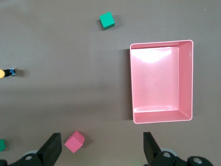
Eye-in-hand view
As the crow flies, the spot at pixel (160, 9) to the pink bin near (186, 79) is 32 cm.
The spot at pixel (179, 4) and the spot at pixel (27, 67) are 74 cm apart.
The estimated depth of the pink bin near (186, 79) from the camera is 58 cm.
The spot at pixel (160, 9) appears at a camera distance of 60 cm.
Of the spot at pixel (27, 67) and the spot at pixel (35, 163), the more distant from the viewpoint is the spot at pixel (27, 67).
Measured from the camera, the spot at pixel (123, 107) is 67 cm away.
